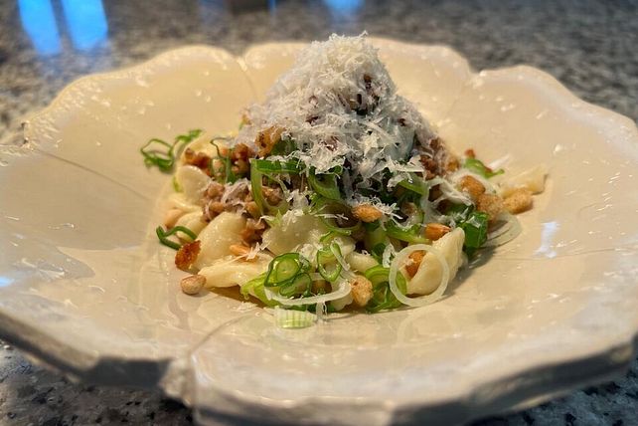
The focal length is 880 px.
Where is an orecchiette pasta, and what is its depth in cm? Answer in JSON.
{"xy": [434, 266], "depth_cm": 28.8}
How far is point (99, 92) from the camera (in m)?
0.359
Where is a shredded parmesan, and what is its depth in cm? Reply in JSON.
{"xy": [343, 114], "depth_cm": 30.3}
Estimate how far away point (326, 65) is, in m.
0.308
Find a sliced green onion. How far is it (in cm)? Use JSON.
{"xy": [166, 150], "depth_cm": 36.2}
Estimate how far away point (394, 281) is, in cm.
28.4
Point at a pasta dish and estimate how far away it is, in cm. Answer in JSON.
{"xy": [332, 193], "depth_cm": 29.6}
